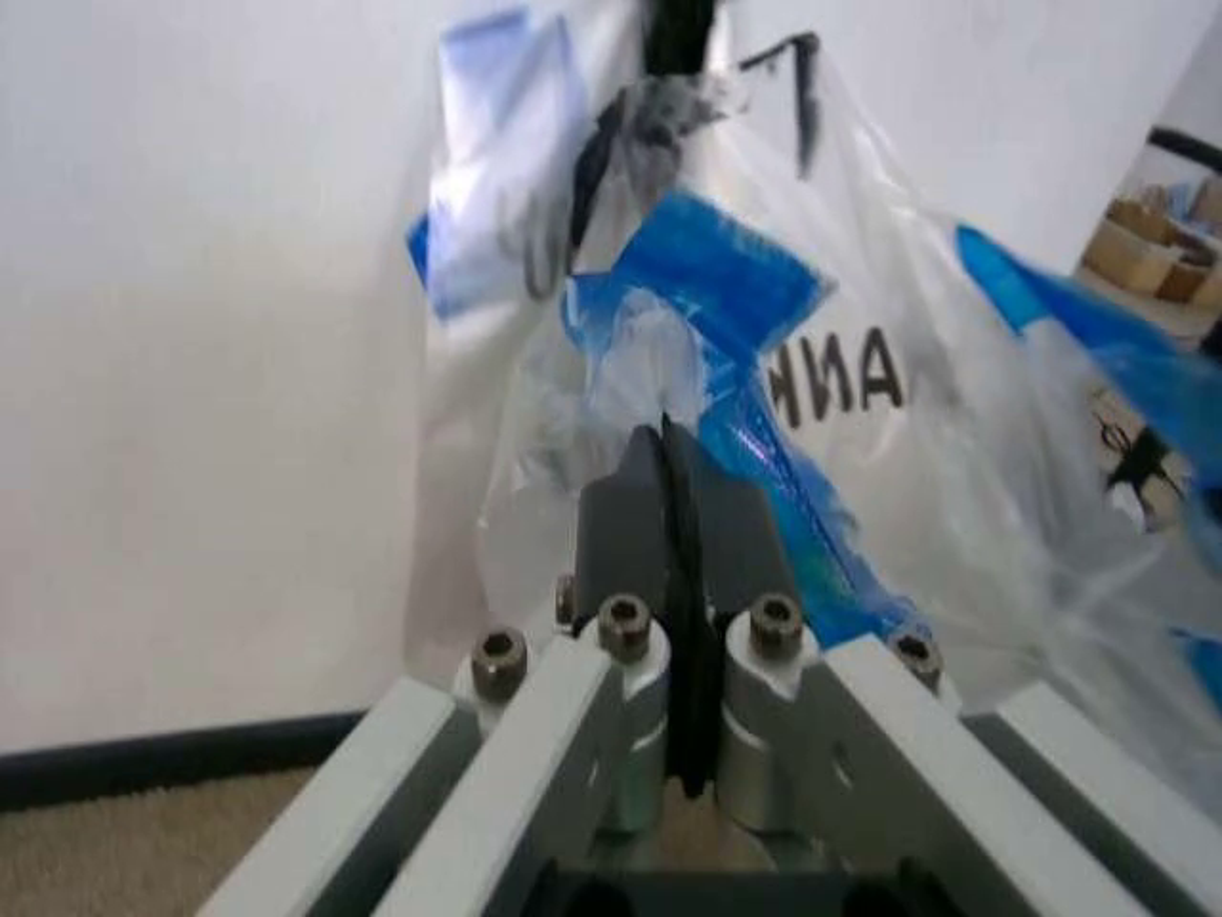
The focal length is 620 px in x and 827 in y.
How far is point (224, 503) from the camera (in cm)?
44.0
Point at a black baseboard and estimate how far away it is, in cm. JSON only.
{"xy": [111, 768], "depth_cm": 51.1}
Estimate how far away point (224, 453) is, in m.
0.424
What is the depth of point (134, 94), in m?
0.321
